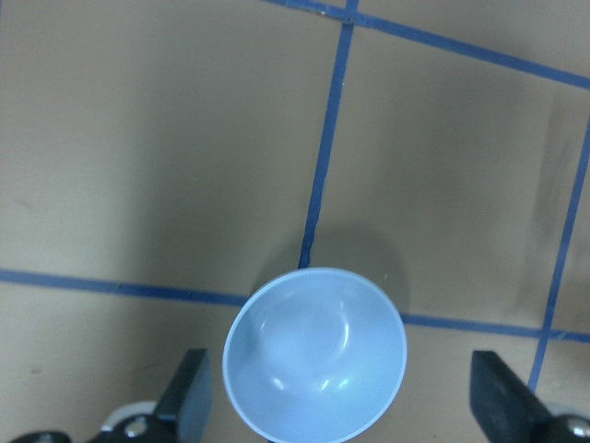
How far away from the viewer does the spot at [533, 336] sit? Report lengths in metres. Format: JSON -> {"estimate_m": 0.405}
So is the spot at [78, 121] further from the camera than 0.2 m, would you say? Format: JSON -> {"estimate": true}
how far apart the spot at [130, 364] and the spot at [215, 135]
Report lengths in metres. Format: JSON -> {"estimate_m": 0.191}
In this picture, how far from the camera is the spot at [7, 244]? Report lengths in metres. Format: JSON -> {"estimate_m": 0.308}
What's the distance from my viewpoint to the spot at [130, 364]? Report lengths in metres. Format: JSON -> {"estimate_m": 0.337}
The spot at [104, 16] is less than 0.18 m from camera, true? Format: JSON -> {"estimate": false}
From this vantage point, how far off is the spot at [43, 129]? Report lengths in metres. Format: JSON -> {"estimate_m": 0.302}
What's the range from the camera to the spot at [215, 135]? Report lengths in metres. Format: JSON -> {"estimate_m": 0.324}
